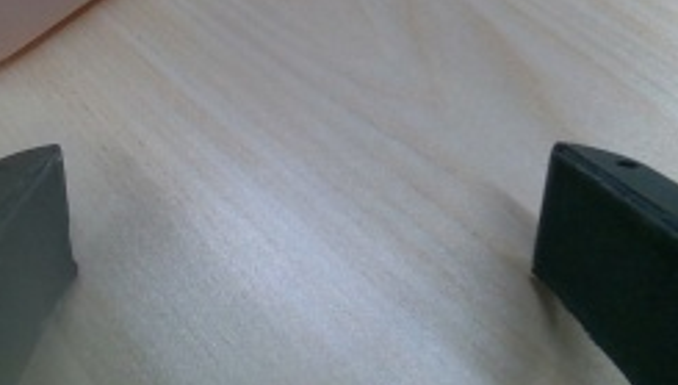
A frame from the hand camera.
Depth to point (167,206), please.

Around 10.6 centimetres.

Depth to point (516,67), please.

Around 12.7 centimetres.

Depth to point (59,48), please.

Around 11.7 centimetres.

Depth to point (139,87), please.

Around 11.5 centimetres.

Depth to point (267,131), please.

Around 11.5 centimetres.

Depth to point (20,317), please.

Around 7.3 centimetres.

